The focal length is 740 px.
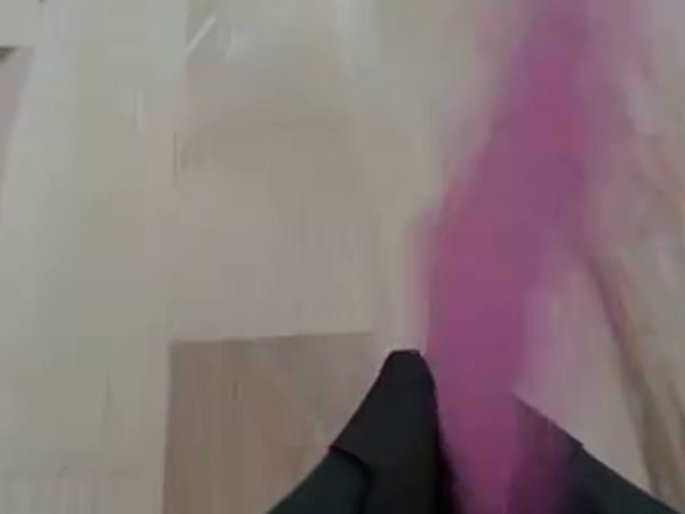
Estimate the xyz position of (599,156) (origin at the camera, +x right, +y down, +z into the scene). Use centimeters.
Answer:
(6.9, -2.7, 19.7)

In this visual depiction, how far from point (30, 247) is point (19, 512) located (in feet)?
0.207

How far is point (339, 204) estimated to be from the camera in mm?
186

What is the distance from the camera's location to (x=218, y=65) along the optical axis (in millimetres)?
216

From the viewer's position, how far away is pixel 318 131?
7.90 inches

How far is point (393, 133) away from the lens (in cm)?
20.1

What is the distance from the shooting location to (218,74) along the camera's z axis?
0.213 m

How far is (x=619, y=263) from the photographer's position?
0.578 ft

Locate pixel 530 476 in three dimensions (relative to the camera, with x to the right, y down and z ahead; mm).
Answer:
(17, 20, 67)

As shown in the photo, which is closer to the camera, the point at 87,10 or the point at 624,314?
the point at 624,314

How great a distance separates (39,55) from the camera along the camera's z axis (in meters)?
0.215

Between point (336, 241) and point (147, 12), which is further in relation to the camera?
point (147, 12)

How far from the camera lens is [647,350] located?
162 mm

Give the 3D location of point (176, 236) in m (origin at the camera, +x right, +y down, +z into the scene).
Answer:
(-0.039, -0.005, 0.177)

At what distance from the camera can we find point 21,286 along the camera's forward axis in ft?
0.548

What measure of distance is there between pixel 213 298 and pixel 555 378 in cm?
7.7

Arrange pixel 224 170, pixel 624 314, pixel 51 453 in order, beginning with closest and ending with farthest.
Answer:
pixel 51 453
pixel 624 314
pixel 224 170

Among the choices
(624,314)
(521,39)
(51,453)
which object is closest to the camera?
(51,453)

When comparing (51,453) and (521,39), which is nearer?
(51,453)

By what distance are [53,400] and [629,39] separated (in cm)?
19.4

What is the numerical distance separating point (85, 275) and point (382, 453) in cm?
11.7

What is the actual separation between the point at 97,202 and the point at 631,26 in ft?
0.565
